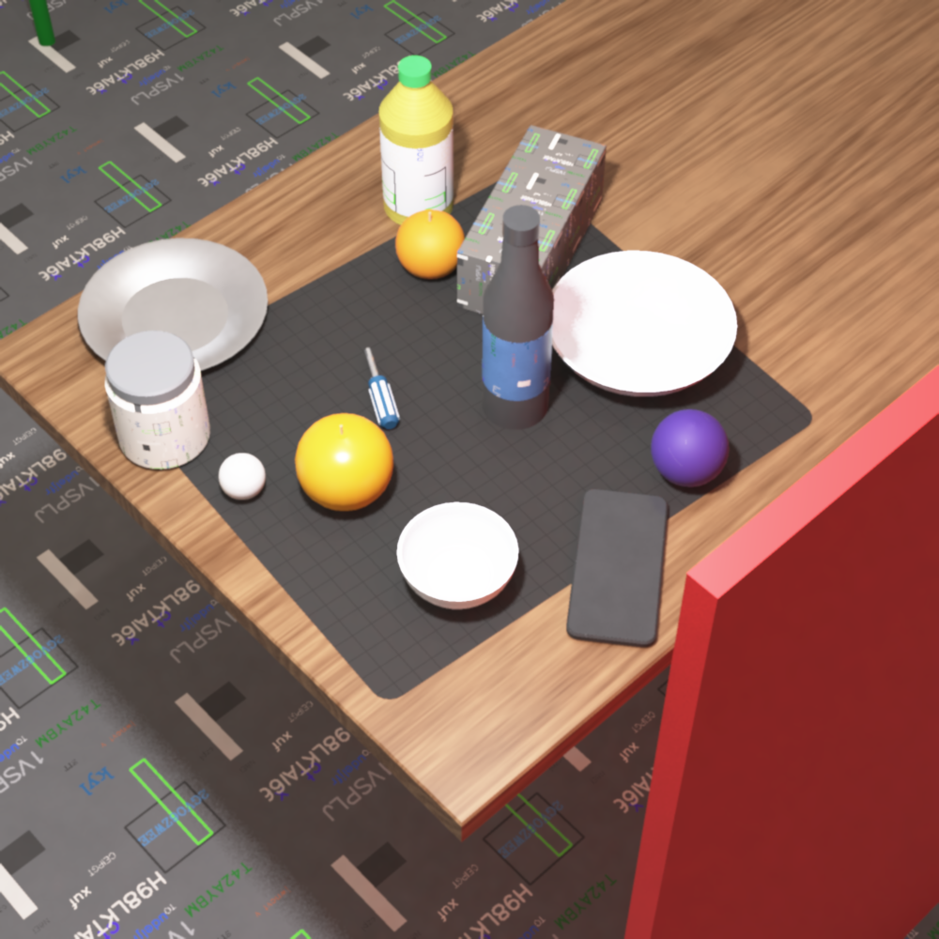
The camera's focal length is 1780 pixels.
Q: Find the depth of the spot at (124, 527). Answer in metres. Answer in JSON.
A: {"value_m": 2.36}
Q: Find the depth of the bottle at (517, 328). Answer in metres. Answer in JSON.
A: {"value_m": 1.48}
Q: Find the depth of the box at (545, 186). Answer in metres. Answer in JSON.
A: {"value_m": 1.67}
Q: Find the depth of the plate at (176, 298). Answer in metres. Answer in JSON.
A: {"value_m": 1.68}
